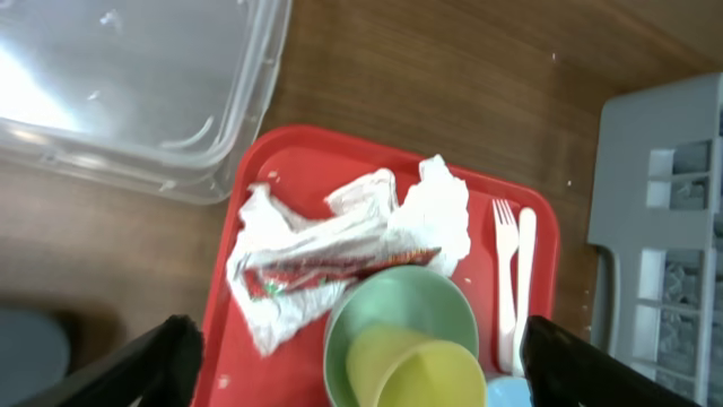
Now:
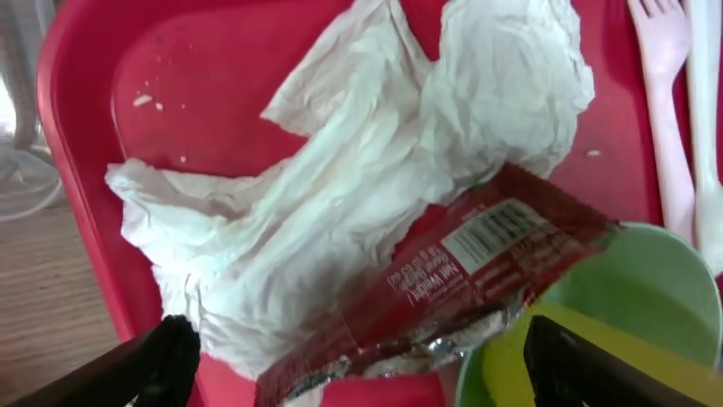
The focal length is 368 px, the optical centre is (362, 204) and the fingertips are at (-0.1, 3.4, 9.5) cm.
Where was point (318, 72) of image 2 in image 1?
[351, 192]
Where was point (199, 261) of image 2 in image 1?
[270, 239]
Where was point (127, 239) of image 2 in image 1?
[241, 214]
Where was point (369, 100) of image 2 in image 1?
[369, 212]
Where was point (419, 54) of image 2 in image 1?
[396, 201]
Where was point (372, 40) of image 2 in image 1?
[378, 189]
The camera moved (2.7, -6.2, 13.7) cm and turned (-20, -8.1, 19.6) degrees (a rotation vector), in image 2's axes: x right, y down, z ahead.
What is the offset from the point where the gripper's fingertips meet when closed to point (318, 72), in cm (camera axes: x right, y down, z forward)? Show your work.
In image 1: (351, 192)
Lens distortion: small
Without the rotation = (351, 192) rotated by (20, 8.1, -19.6) degrees = (377, 54)
Disparity in x = 377 - 318 = 59 px
Pixels from centre = 377 - 362 = 15 px
Depth = (focal length * move right - pixels from centre * move ahead) / disparity = (368 * 2.7 - 15 * 13.7) / 59 = (993.6 - 205.5) / 59 = 788.1 / 59 = 13.4 cm
Right of the camera = (x - centre x) * depth / focal length = (318 - 362) * 13.4 / 368 = -1.6 cm
Down from the camera = (y - centre y) * depth / focal length = (72 - 204) * 13.4 / 368 = -4.8 cm
From the fingertips = (right, down, depth) - fingertips = (-1.6, -4.8, 13.4) - (-0.1, 3.4, 9.5) = (-1.5, -8.2, 3.9) cm
Between the fingers? no
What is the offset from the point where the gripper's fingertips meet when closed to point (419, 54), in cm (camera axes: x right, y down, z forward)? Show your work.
In image 1: (396, 201)
Lens distortion: small
Without the rotation = (396, 201) rotated by (20, 8.1, -19.6) degrees = (427, 45)
Disparity in y = 45 - 54 = -9 px, too small to triangulate
Depth ~ 13.3 cm
Right of the camera = (x - centre x) * depth / focal length = (419 - 362) * 13.3 / 368 = 2.1 cm
Down from the camera = (y - centre y) * depth / focal length = (54 - 204) * 13.3 / 368 = -5.4 cm
From the fingertips = (right, down, depth) - fingertips = (2.1, -5.4, 13.3) - (-0.1, 3.4, 9.5) = (2.2, -8.8, 3.8) cm
Between the fingers? no
